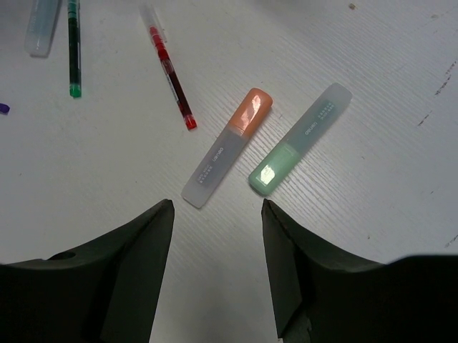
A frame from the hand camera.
(1) Set the gripper width for the green marker at column 318, row 118: how wide is it? [inches]
Solution: Approx. 0.9 inches.
(2) Give your best guess for how wide the orange cap at column 253, row 108 is. [inches]
Solution: Approx. 0.9 inches.
(3) What's the range from the camera to the red pen at column 147, row 11? [inches]
Solution: Approx. 11.5 inches.
(4) Longest side of the green marker at column 318, row 118 — how long? [inches]
Solution: Approx. 4.7 inches.
(5) The red pen at column 147, row 11 to the green marker at column 318, row 118, how far? [inches]
Solution: Approx. 8.3 inches.
